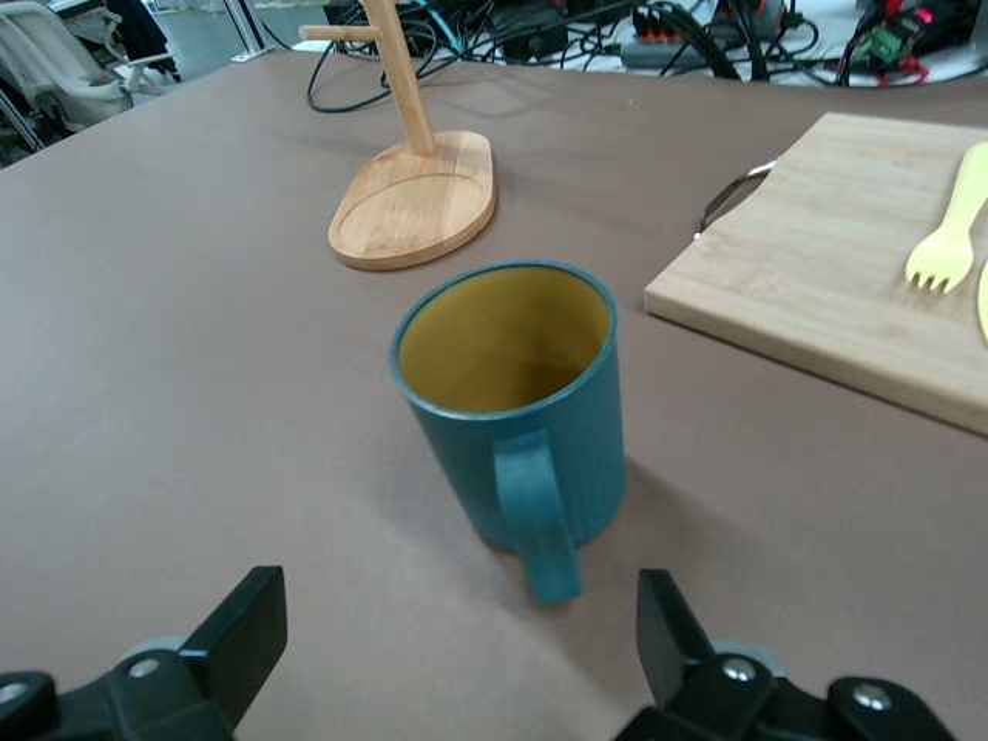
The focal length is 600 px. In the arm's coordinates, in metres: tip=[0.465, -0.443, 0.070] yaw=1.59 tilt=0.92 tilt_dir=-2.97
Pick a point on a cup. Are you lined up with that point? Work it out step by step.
Cup: pixel (505, 355)
Going straight down, the gripper lands at: (516, 699)
Gap right in the picture ≈ 0.010 m
Gap up in the picture ≈ 0.128 m
Picture right, in the arm's axes = (cos(yaw), sin(yaw)) = (cos(1.59), sin(1.59)) = (-0.019, 1.000)
Picture up, in the arm's axes = (-sin(yaw), cos(yaw)) = (-1.000, -0.019)
Move = gap right × picture right + gap up × picture up = 0.010 × (-0.019, 1.000) + 0.128 × (-1.000, -0.019) = (-0.128, 0.008) m
New position = tip + move = (0.465, -0.443) + (-0.128, 0.008) = (0.337, -0.435) m
Distance to move = √((-0.128)² + 0.008²) = 0.128 m
Lined up (within 0.02 m)? 0.128 ≥ 0.02, so no
